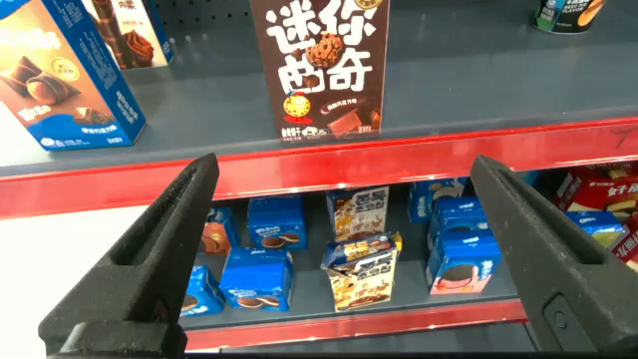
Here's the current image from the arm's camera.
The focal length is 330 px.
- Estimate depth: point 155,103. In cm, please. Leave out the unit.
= 34.6
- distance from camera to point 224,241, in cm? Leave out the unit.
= 66.7
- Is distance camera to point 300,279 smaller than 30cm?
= No.
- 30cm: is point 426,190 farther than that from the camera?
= Yes.
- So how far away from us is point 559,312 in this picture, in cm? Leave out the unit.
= 7.8
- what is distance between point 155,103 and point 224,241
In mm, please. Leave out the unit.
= 382
